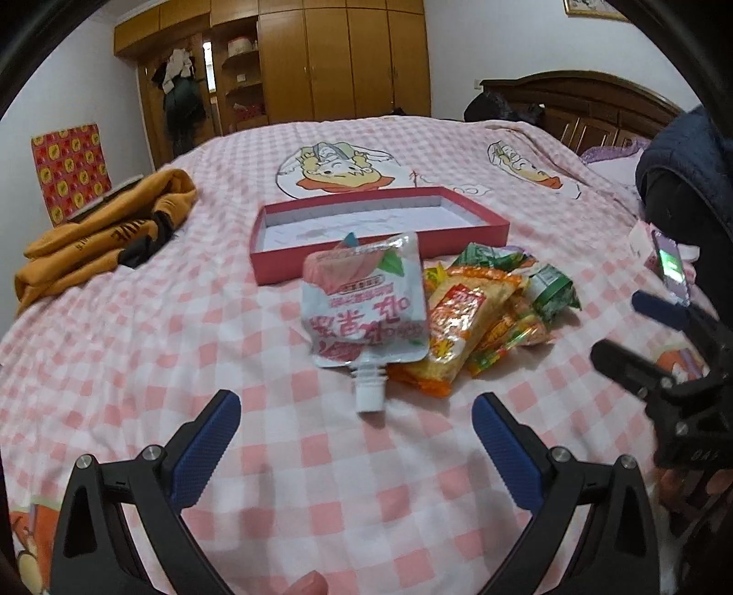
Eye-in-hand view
### depth from camera for the point at (342, 139)
Answer in centimetres. Number only.
63.4

### depth from camera for the point at (533, 389)
Answer in centimetres. Number only.
15.2

### depth from camera for the point at (193, 135)
Answer in centimetres. Number only.
217.5

### depth from camera for the point at (216, 275)
Answer in centimetres. Number only.
24.2

### depth from camera for the point at (232, 324)
Answer in centimetres. Number only.
18.7

### depth from camera for the point at (338, 456)
Answer in centimetres. Number only.
13.0

